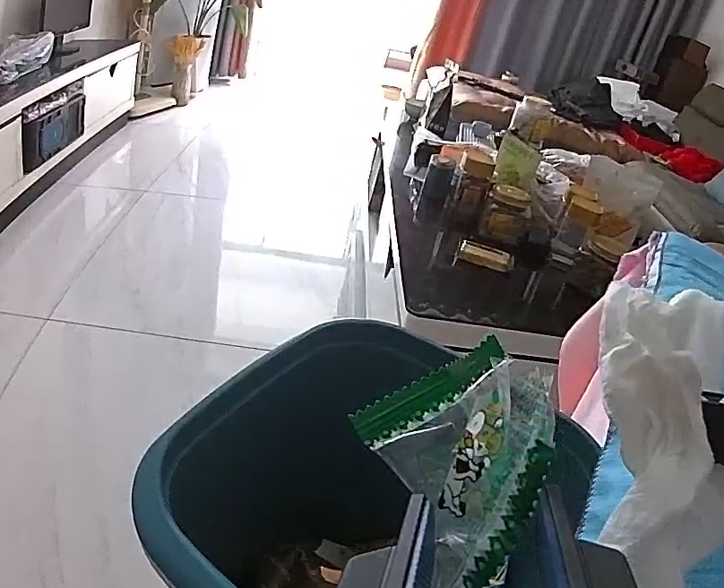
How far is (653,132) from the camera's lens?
250.0cm

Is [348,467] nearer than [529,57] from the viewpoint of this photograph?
Yes

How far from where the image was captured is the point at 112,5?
2.402 metres

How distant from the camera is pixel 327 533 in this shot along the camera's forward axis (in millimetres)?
355

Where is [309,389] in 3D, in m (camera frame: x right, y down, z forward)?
(-0.030, 0.053, 0.309)

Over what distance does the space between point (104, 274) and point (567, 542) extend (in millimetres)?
1597

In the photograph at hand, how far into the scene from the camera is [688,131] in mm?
2459

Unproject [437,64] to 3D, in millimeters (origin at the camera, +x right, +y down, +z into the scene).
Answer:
(421, -1483, 3316)

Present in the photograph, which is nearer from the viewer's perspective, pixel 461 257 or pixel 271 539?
pixel 271 539

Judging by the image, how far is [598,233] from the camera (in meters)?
1.097

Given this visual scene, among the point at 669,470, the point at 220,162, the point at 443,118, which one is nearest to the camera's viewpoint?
the point at 669,470

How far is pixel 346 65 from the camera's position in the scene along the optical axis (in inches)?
143.33

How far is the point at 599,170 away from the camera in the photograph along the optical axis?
3.532 feet

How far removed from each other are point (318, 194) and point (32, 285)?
1.161 metres

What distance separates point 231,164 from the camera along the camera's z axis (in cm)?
227.3

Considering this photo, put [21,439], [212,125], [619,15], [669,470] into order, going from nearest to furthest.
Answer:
[669,470]
[21,439]
[212,125]
[619,15]

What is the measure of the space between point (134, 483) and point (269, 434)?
0.099 m

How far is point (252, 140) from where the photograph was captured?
256.3 centimetres

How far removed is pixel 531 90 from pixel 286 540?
129.85 inches

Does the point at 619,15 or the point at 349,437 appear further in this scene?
the point at 619,15

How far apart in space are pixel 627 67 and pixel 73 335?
11.092ft

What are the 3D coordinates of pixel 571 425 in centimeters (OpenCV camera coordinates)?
(11.1, 7.0, 27.5)

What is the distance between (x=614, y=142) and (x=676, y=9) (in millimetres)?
1741
